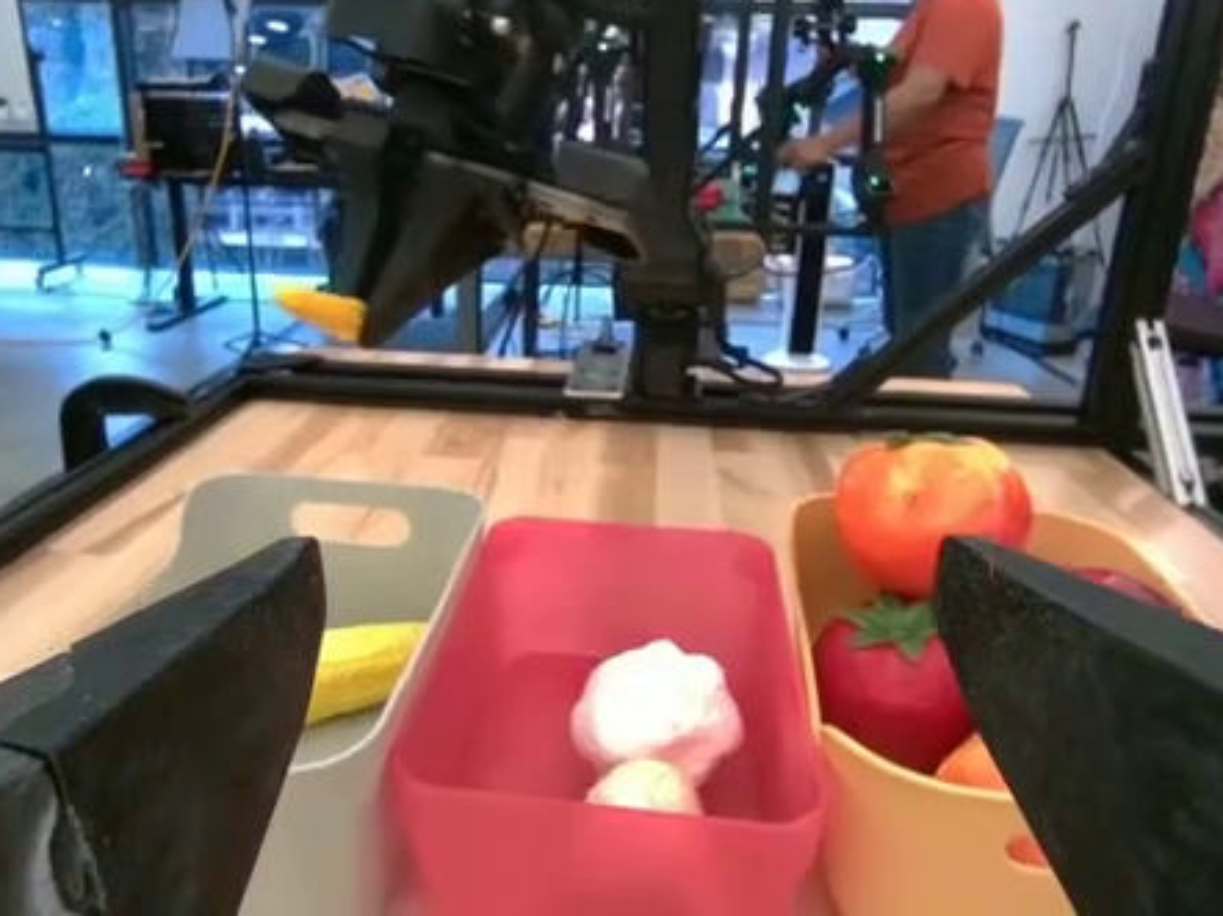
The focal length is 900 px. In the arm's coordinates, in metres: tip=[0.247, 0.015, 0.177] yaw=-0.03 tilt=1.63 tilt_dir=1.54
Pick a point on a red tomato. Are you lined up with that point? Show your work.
Red tomato: pixel (931, 488)
Spot straight below the gripper: below the picture
Gap right in the picture ≈ 0.136 m
Gap up in the picture ≈ 0.219 m
Picture right, in the arm's axes = (cos(yaw), sin(yaw)) = (cos(-0.03), sin(-0.03)) = (1.000, -0.030)
Picture up, in the arm's axes = (-sin(yaw), cos(yaw)) = (0.030, 1.000)
Move = gap right · picture right + gap up · picture up = 0.136 · (1.000, -0.030) + 0.219 · (0.030, 1.000) = (0.143, 0.215) m
Target = tip + move = (0.247, 0.015) + (0.143, 0.215) = (0.390, 0.230) m
Distance to move = √(0.143² + 0.215²) = 0.258 m
Lined up (within 0.02 m)? 0.258 ≥ 0.02, so no
